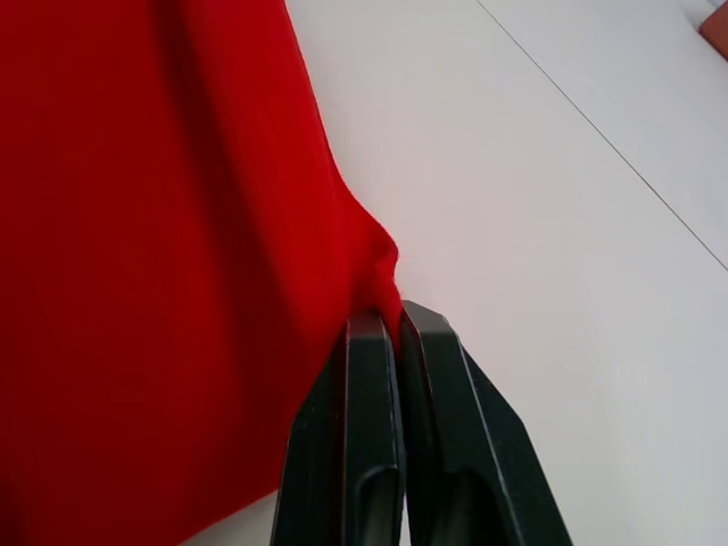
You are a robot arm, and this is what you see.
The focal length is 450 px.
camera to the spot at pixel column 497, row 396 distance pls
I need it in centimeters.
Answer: It's about 6.4 centimeters away.
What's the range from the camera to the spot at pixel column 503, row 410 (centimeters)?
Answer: Approximately 6.3 centimeters.
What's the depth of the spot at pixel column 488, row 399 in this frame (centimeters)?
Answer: 6.4 centimeters or so.
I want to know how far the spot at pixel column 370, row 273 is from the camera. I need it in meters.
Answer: Depth: 0.095 meters.
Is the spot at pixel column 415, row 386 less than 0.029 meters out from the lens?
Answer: nope
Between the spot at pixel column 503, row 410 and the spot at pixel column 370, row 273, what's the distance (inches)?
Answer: approx 1.7 inches
